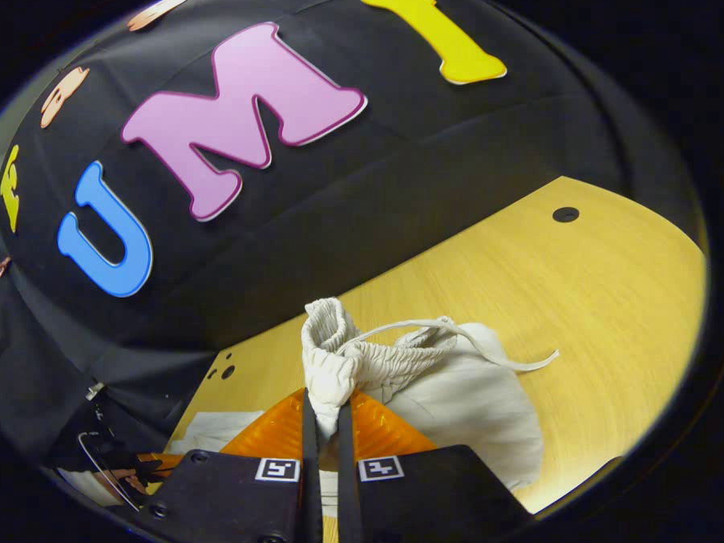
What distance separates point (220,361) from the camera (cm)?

62.6cm.

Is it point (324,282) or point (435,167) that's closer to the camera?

Point (435,167).

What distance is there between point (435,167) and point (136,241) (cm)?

62.0cm.

